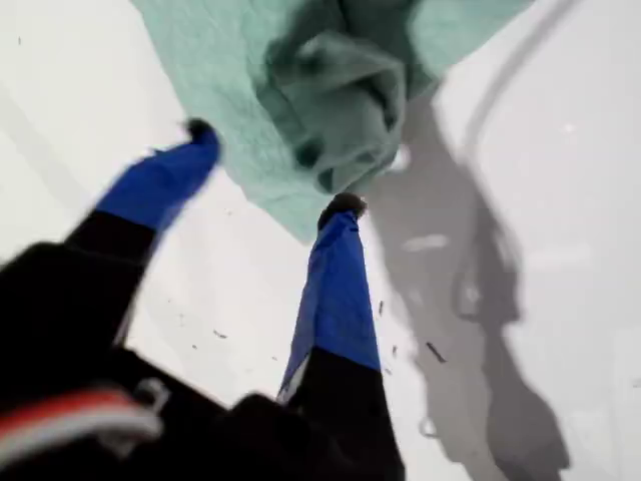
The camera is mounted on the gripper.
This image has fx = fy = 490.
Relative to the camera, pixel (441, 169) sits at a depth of 25.3 cm.
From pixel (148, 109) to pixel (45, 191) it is 12.7 cm.
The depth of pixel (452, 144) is 24.6 cm.
